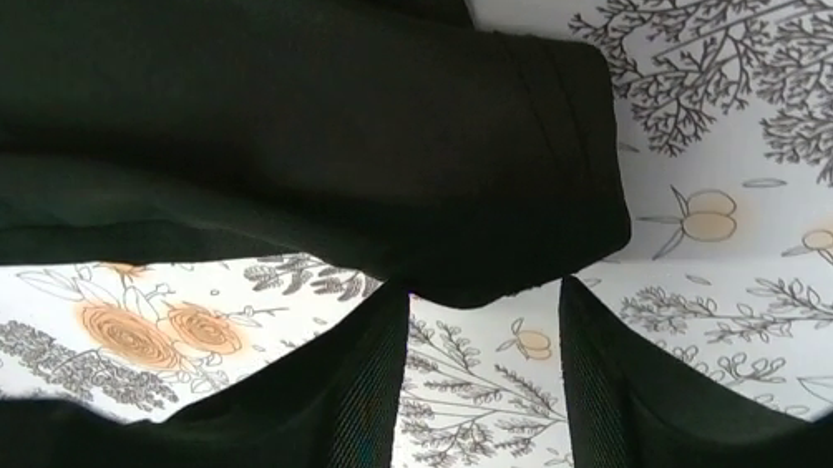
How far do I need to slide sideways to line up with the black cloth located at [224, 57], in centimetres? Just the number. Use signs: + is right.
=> -5.2
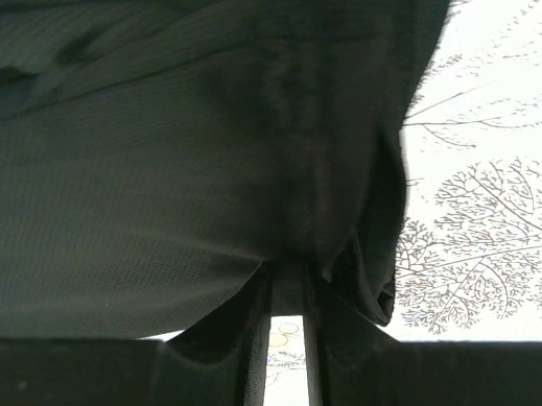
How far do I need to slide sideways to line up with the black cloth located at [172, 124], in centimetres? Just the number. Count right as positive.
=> -3.1
